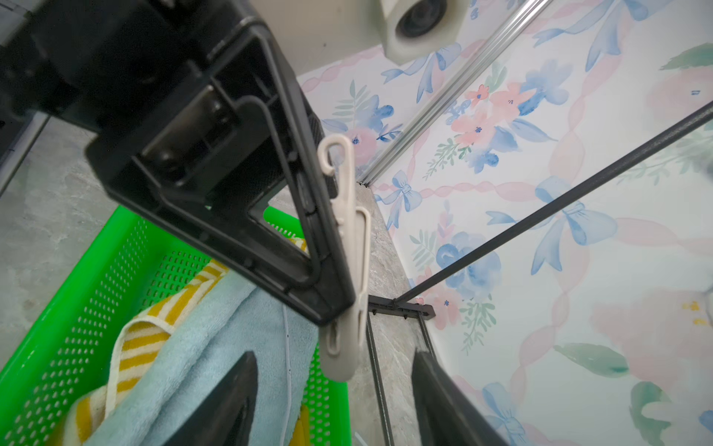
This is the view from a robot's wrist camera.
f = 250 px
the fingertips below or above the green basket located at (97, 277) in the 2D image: below
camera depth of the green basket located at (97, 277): 202 millimetres
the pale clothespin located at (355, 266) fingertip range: 39 millimetres
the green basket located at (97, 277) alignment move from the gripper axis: 199 millimetres left / 39 millimetres down
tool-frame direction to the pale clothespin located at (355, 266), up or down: up
